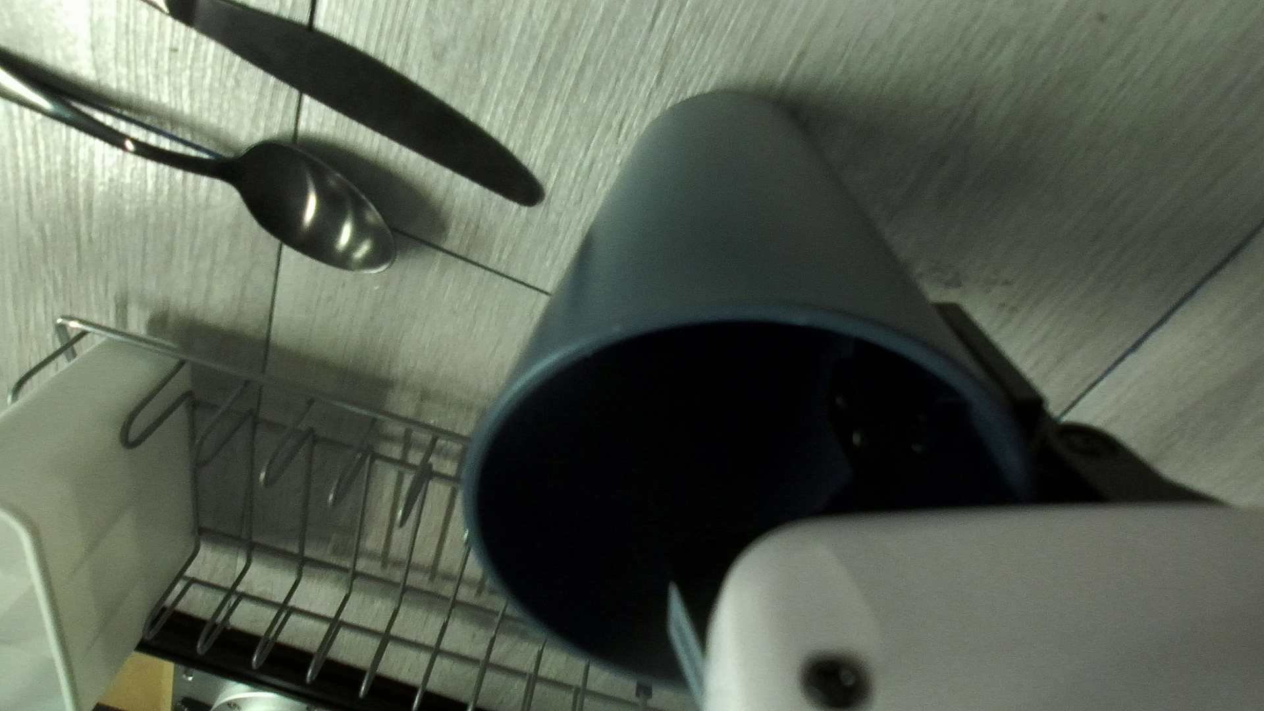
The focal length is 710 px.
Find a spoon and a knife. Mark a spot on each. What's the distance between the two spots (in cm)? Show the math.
Spoon: at (305, 203), depth ≈ 25.2 cm
Knife: at (296, 52), depth ≈ 22.9 cm
Gap across the image ≈ 4.4 cm
Depth gap = 25.2 - 22.9 = 2.3 cm
Distance = √(gap across the image² + depth gap²) = √(4.4² + 2.3²) = 5.0 cm
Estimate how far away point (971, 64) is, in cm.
21.2
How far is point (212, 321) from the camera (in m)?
0.298
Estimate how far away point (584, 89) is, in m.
0.228
